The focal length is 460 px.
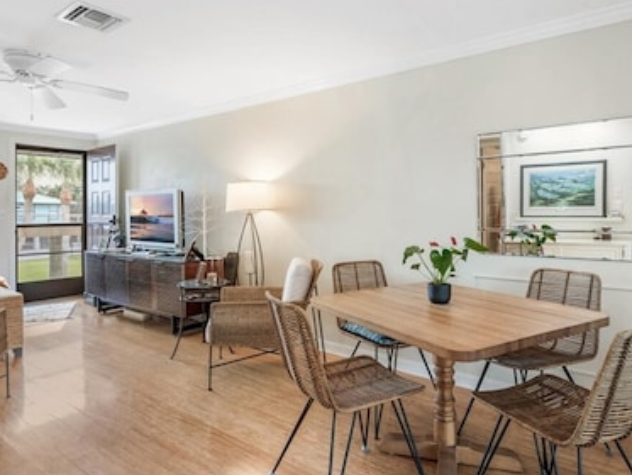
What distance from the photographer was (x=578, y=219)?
282 centimetres

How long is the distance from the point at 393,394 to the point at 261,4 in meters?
2.21

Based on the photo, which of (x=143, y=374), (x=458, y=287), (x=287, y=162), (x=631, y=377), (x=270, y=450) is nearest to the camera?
(x=631, y=377)

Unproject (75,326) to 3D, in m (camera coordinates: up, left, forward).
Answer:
(-0.97, 2.62, 5.05)

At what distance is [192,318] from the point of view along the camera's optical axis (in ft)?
15.7

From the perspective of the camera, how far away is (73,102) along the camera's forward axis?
4.98 m

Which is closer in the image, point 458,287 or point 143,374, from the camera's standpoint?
point 458,287

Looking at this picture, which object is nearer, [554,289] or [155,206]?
[554,289]

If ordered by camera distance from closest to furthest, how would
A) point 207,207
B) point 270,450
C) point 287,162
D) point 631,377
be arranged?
point 631,377 < point 270,450 < point 287,162 < point 207,207

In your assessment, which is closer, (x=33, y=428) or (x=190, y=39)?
(x=33, y=428)

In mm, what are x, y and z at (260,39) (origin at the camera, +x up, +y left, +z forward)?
(1358, 386, 3201)

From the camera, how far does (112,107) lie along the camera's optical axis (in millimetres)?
5223

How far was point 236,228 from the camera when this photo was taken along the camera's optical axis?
5.05m

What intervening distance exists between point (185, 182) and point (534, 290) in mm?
4143

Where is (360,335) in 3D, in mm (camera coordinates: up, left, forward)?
(-605, -272, 2866)

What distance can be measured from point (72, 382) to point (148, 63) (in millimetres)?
2493

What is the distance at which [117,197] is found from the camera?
6431 millimetres

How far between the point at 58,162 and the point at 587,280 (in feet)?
22.4

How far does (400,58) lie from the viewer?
11.6 ft

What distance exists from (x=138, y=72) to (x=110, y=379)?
8.15 ft

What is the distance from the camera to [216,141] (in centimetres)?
518

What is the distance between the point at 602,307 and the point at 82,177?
684 cm

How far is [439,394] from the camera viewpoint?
6.47ft
